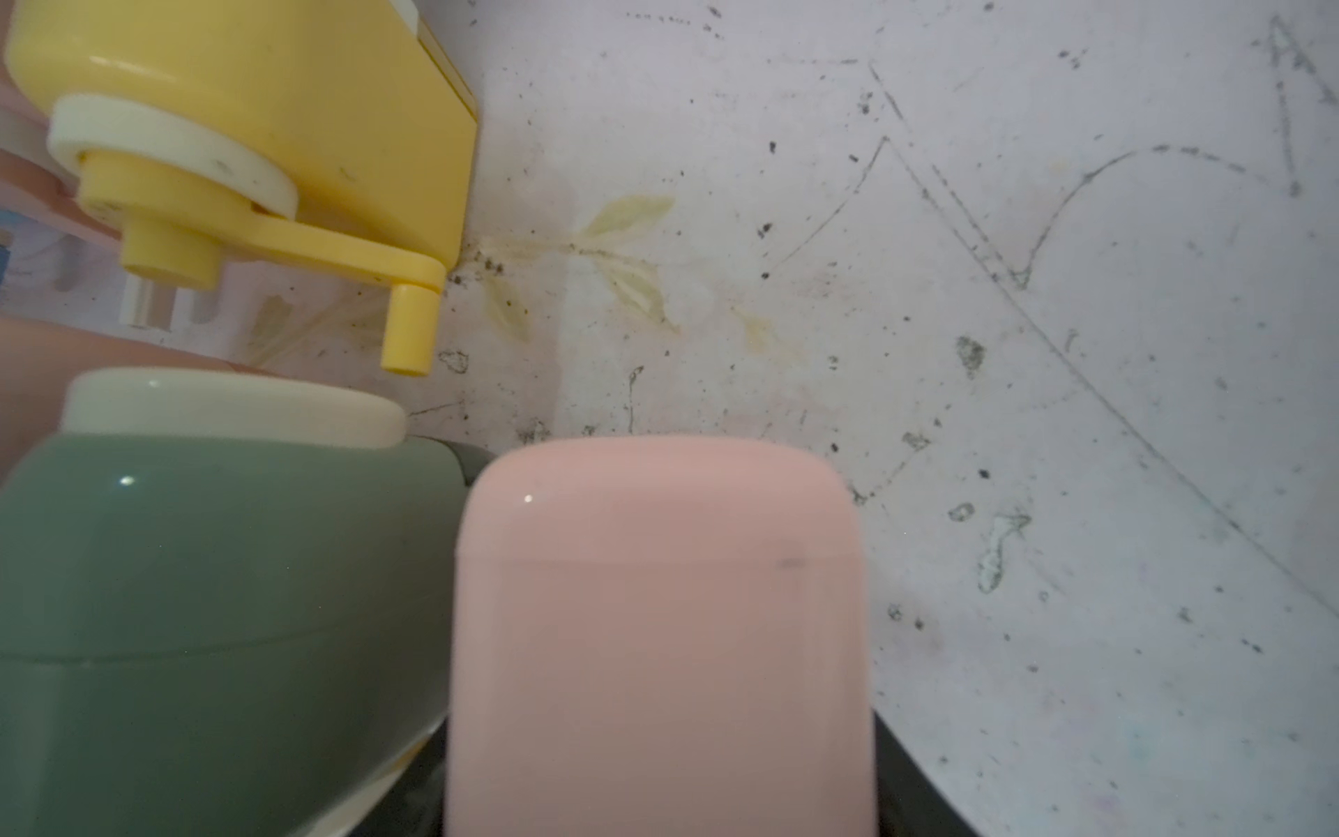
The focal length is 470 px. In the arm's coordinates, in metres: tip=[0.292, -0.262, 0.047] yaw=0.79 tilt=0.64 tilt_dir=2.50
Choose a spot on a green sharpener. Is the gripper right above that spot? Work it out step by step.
Green sharpener: pixel (203, 580)
Going straight down, the gripper lands at: (674, 620)
Offset right in the picture ≈ -0.058 m
Offset up in the picture ≈ 0.023 m
Picture right, in the arm's axes = (cos(yaw), sin(yaw)) = (cos(0.79), sin(0.79)) = (0.704, 0.710)
Picture up, in the arm's axes = (-sin(yaw), cos(yaw)) = (-0.710, 0.704)
Move = offset right · picture right + offset up · picture up = -0.058 · (0.704, 0.710) + 0.023 · (-0.710, 0.704) = (-0.057, -0.025) m
Goal = tip + move = (0.292, -0.262) + (-0.057, -0.025) = (0.235, -0.287) m
Length of the move = √((-0.057)² + (-0.025)²) = 0.062 m
Lined up (within 0.02 m)? 0.062 ≥ 0.02, so no
